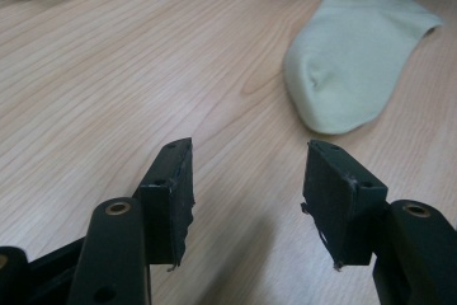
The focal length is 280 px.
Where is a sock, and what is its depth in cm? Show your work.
Location: (354, 43)
Opposite edges: (306, 27), (393, 86)
Span in the image = √((393 − 306)² + (86 − 27)²) = 105 px
Actual span ≈ 6.7 cm
Distance = focal length × actual span / span in the image = 280 × 6.7 / 105 = 17.9 cm
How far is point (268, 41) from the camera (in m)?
0.18
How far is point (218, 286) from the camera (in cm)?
10.4
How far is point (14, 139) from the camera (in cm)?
12.1
